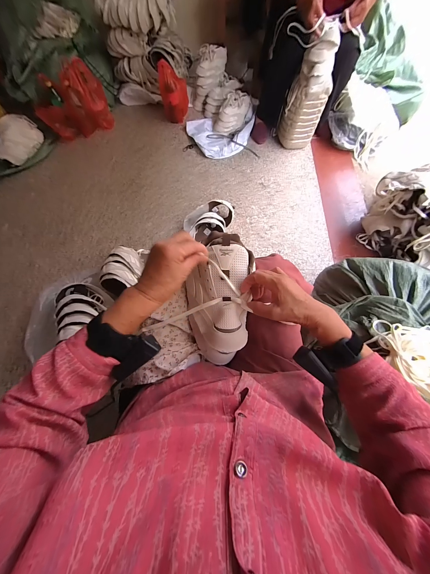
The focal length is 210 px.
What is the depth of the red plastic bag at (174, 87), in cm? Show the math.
Edge pixels: (165, 60), (174, 123)
True size: about 37.3 cm
Size in the image = sqrt((174 - 165)^2 + (123 - 60)^2) = 64 px
Distance from the camera = focal length * true size / size in the image = 210 * 37.3 / 64 = 122.4 cm
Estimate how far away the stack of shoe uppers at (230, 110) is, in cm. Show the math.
Edge pixels: (240, 90), (221, 135)
True size: about 28.6 cm
Size in the image = sqrt((240 - 221)^2 + (135 - 90)^2) = 49 px
Distance from the camera = focal length * true size / size in the image = 210 * 28.6 / 49 = 122.6 cm
